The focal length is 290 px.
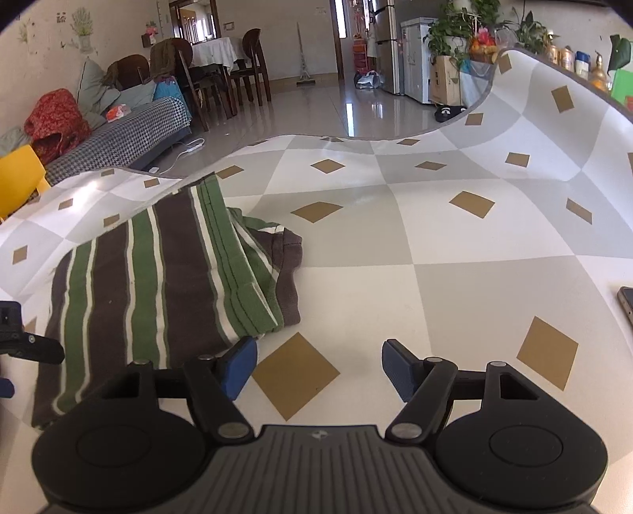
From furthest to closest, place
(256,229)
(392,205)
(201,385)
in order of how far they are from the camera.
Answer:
1. (392,205)
2. (256,229)
3. (201,385)

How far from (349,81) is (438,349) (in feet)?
14.156

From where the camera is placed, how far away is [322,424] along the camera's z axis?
148mm

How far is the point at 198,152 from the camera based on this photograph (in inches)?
61.70

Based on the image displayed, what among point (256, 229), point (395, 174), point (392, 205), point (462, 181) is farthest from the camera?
point (395, 174)

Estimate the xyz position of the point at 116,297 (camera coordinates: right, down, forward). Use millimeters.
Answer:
(-171, 19, 207)

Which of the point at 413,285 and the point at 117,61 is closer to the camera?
the point at 413,285

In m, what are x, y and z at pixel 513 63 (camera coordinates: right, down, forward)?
(0.400, -0.435, 0.383)

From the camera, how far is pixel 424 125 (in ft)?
5.219

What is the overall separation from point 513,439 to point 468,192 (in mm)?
322

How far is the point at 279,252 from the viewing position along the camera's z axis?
0.795 feet

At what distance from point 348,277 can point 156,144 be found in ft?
5.706

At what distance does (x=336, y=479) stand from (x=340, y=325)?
155 millimetres

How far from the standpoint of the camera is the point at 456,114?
4.981 feet

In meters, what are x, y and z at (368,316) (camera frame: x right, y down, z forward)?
(0.034, 0.029, 0.200)

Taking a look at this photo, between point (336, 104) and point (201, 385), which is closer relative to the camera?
point (201, 385)

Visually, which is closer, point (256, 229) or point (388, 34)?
point (256, 229)

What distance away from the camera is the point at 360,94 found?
2.668 metres

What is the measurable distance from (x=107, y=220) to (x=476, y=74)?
6.415 feet

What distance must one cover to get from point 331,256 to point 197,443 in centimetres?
21.1

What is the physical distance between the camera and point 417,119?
1724mm

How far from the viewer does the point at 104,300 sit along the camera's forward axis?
0.668ft

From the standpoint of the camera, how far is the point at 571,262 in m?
0.202
